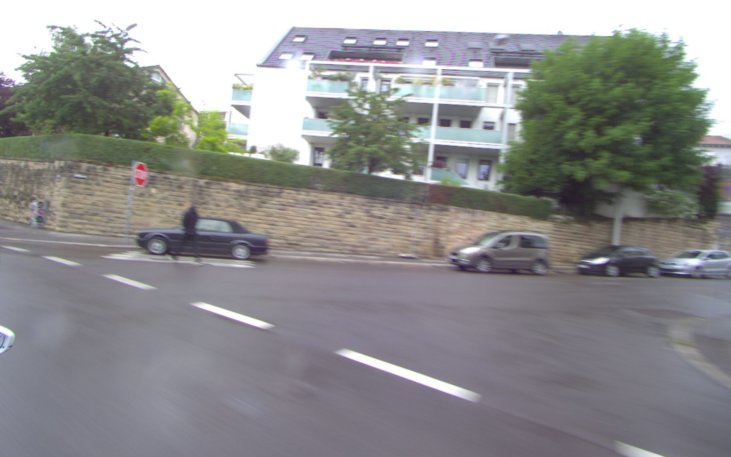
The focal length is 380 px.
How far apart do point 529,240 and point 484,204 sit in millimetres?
5510

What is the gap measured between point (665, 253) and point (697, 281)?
7896 millimetres

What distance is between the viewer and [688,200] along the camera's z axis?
86.1 feet

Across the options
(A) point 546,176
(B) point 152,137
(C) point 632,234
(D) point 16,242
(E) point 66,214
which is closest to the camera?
(D) point 16,242

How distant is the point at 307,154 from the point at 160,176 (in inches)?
663

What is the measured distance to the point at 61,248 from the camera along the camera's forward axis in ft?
39.1

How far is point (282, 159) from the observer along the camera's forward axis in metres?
19.4

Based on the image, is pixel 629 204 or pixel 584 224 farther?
pixel 629 204

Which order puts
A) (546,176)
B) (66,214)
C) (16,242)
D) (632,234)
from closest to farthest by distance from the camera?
(16,242) → (66,214) → (546,176) → (632,234)

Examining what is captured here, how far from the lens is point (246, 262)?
12.5 metres

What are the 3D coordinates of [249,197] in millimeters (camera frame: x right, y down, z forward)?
(-5522, -1849, 17637)

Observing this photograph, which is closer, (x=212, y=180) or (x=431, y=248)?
(x=212, y=180)

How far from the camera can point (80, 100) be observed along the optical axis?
53.7 ft

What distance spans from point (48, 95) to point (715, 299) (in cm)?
2726

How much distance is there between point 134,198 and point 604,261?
21163mm

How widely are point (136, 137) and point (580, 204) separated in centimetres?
2586

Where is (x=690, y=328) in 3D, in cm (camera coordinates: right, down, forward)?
(696, 185, 809)

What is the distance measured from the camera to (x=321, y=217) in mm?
18415

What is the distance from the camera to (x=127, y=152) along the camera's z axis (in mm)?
16502

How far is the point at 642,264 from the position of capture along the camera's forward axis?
17514mm

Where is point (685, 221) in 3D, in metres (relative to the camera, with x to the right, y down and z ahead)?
(20.91, -1.08, 24.67)

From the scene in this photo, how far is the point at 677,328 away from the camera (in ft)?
27.2

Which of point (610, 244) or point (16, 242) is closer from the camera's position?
point (16, 242)
